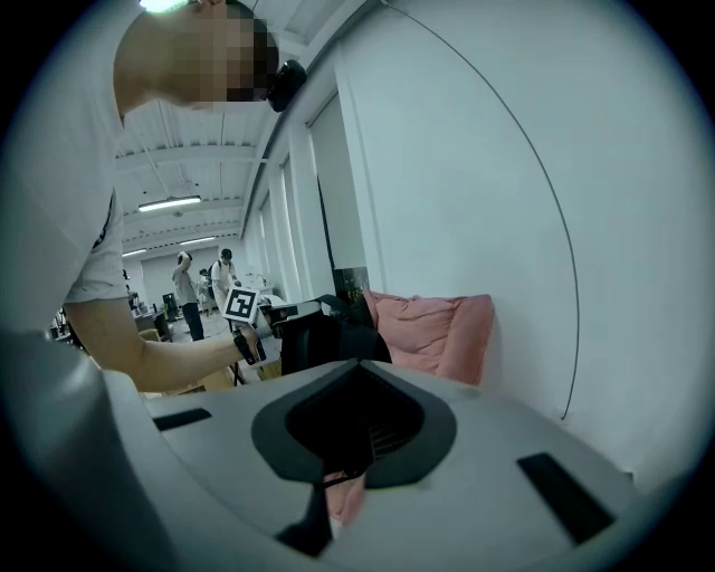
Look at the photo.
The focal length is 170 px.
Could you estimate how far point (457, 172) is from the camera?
48.6 cm.
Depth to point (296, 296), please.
243.5 cm.
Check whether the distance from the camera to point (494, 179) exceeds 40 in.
No.
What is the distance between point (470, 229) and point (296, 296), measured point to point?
238.1 cm.
